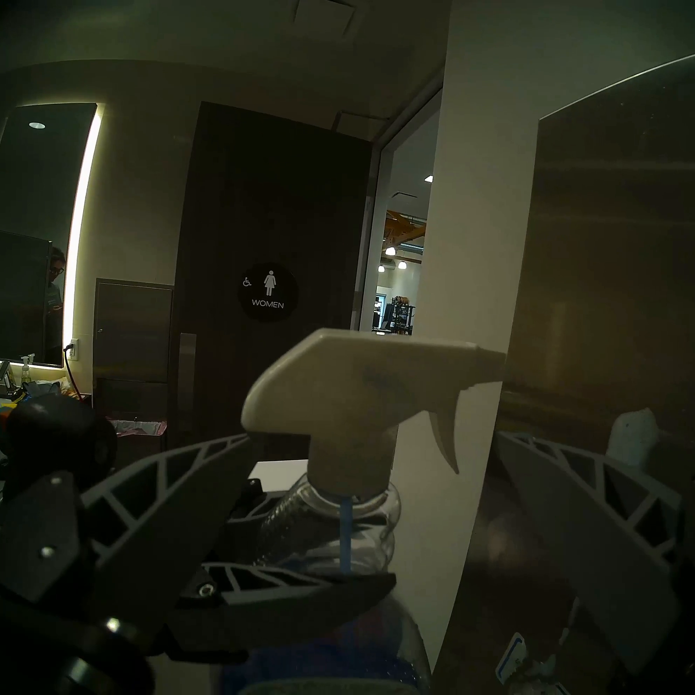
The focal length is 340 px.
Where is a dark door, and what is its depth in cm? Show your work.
Position in the image: (268, 218)
Endpoints: (175, 273), (352, 296)
Apparent span = sqrt((352 - 175)**2 + (296 - 273)**2) = 178 px
Real span ~ 89.0 cm
Distance from the camera = focal length * real span / apparent span = 340 * 89.0 / 178 = 170.0 cm
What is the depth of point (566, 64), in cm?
28.4
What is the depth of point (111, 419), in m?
1.68
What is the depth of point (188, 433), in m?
1.66
